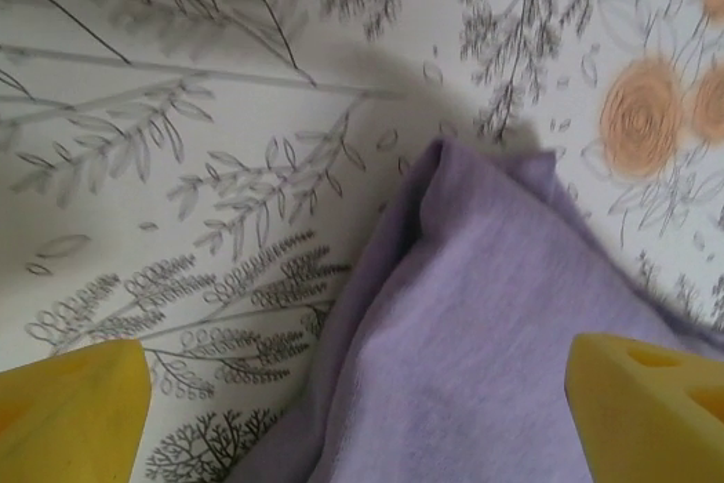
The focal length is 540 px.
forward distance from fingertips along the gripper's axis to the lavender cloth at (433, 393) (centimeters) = 2.2
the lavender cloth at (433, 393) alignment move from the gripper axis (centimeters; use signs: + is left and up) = [-1.9, -3.4]
